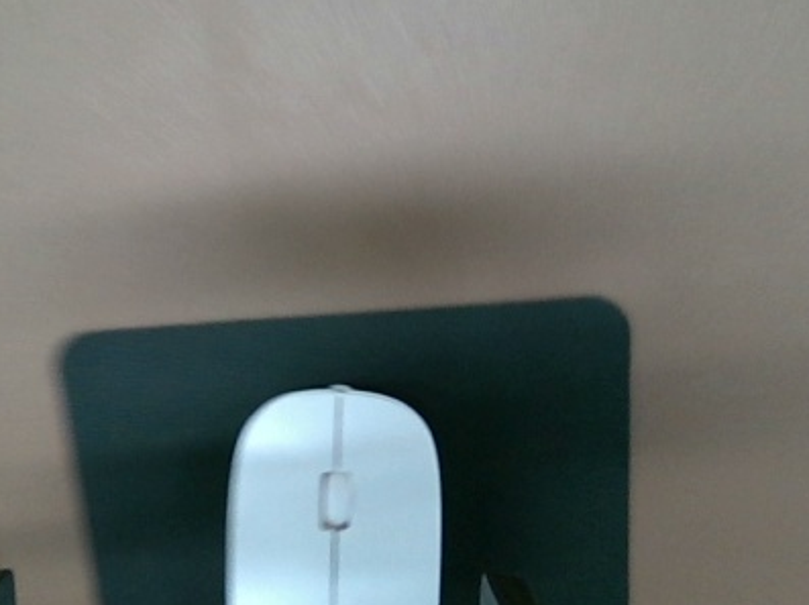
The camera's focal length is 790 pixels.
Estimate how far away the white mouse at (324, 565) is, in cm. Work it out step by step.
Real size ~ 5.8 cm
Opposite edges: (227, 565), (439, 565)
Apparent size = 439 - 227 = 212 px
Depth = focal length * real size / apparent size = 790 * 5.8 / 212 = 21.6 cm
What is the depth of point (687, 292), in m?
0.213
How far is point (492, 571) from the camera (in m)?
0.235
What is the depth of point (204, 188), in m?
0.215
